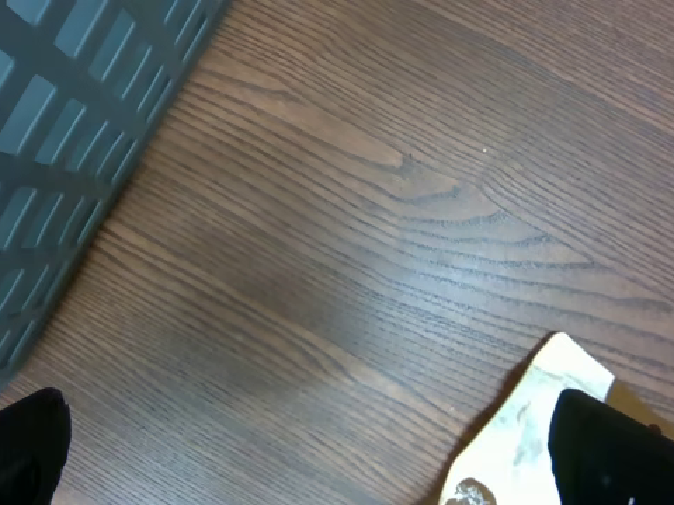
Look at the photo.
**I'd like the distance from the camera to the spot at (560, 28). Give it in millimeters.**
292 millimeters

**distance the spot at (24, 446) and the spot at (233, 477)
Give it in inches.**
9.1 inches

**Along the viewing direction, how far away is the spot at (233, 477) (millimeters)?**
277 millimeters

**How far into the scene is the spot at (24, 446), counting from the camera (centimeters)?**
7.3 centimeters

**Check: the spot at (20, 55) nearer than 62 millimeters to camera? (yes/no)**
no

